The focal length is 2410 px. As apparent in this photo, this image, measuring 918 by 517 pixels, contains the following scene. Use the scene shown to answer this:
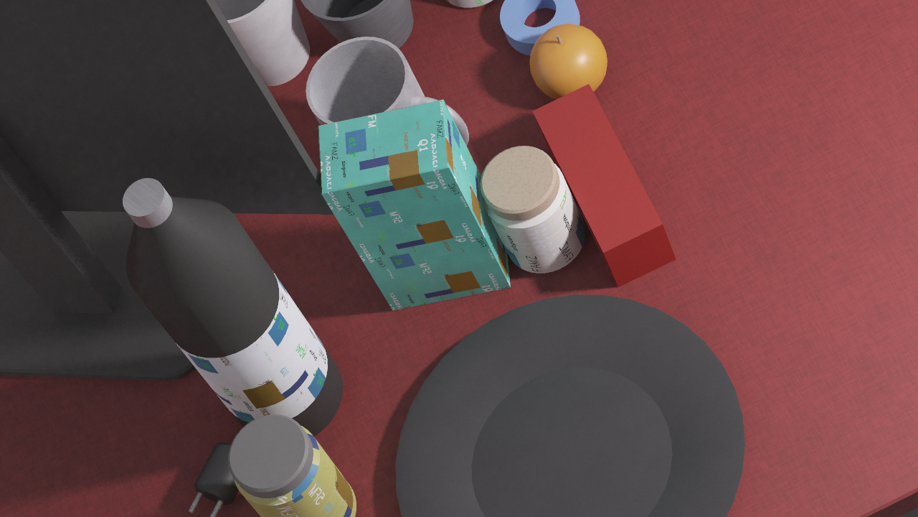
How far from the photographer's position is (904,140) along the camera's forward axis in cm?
185.5

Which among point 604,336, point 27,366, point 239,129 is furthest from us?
point 27,366

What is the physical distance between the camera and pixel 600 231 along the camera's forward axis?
71.72 inches

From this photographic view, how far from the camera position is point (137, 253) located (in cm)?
166.3

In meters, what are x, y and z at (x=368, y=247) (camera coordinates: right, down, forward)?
(-0.068, -0.008, 1.815)

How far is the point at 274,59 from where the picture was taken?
2003 mm

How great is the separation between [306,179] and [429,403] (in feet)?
0.674

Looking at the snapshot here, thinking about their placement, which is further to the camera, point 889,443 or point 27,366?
point 27,366

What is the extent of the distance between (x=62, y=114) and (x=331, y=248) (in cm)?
29.8

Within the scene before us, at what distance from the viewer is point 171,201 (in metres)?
1.638

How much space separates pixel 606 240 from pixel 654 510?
0.209 metres

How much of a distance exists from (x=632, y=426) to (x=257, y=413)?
28.3cm

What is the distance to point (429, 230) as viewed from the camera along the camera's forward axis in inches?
70.91

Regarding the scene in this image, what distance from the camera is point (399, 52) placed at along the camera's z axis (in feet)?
6.180

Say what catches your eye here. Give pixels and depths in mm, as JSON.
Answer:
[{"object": "plug", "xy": [216, 480], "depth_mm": 1839}, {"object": "jar", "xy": [287, 471], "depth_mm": 1722}]

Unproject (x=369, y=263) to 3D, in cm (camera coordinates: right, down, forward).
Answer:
(-6.8, 0.4, 183.5)

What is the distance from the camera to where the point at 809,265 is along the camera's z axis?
182.4cm
